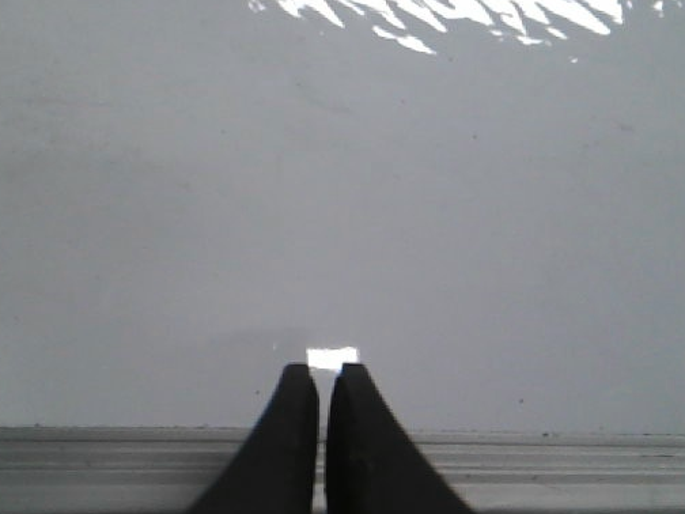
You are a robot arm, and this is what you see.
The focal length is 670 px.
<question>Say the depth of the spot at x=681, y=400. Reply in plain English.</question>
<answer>The spot at x=681, y=400 is at a depth of 18 centimeters.</answer>
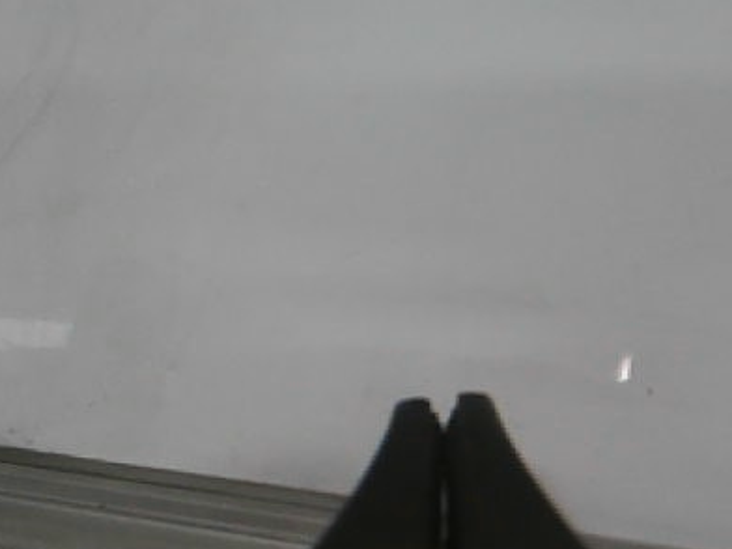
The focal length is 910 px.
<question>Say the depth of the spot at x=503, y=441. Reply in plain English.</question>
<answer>The spot at x=503, y=441 is at a depth of 10 centimeters.</answer>
